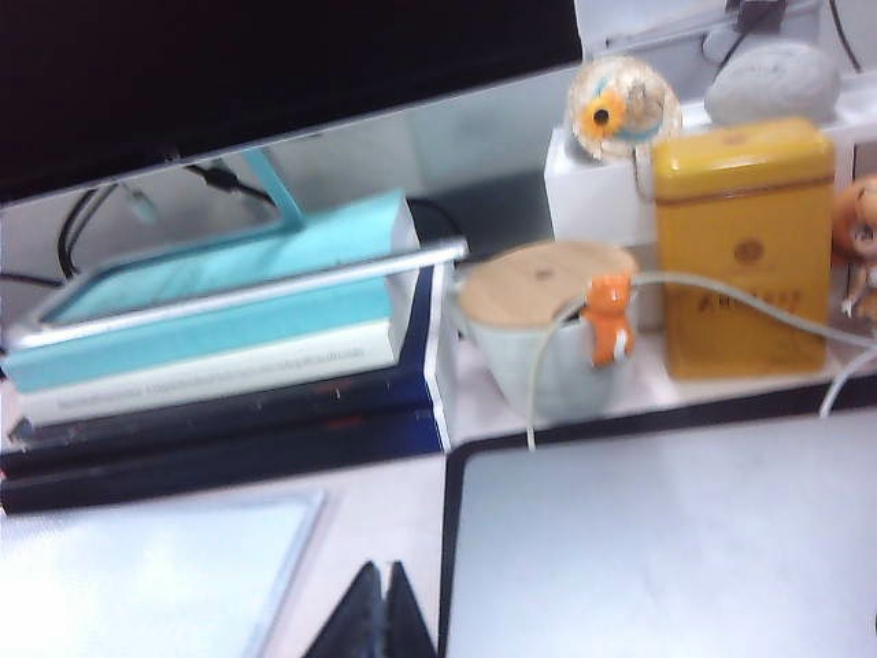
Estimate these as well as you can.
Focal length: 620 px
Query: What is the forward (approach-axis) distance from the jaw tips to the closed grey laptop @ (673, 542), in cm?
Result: Looks like 10.5 cm.
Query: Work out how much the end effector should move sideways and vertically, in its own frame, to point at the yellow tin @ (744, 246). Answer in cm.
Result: To line the gripper up with the yellow tin @ (744, 246) in its own frame, it should move 15.8 cm to the right and 5.2 cm down.
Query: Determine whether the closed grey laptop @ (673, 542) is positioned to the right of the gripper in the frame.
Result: Yes.
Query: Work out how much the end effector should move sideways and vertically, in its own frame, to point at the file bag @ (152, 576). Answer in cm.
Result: To center the file bag @ (152, 576) on the tool axis, the gripper moves 14.9 cm to the left and 20.4 cm down.
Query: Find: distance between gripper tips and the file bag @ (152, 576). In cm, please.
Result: Roughly 29.3 cm.
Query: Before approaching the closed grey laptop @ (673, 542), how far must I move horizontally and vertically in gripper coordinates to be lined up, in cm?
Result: Move 9.6 cm to the right and 11.8 cm down.
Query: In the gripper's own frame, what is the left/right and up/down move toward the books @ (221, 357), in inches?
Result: The sideways and vertical offset from the gripper's axis to the books @ (221, 357) is 5.4 in to the left and 5.4 in down.
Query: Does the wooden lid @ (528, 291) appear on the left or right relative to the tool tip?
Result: My answer: right.
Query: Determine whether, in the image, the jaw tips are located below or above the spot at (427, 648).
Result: In the image, the jaw tips are above the spot at (427, 648).
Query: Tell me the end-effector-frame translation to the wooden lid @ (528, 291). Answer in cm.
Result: The TCP reaches the wooden lid @ (528, 291) after a tool-frame translation of 5.0 cm to the right, 8.5 cm down and 24.9 cm forward.
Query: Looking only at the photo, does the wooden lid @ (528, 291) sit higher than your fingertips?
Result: Yes.
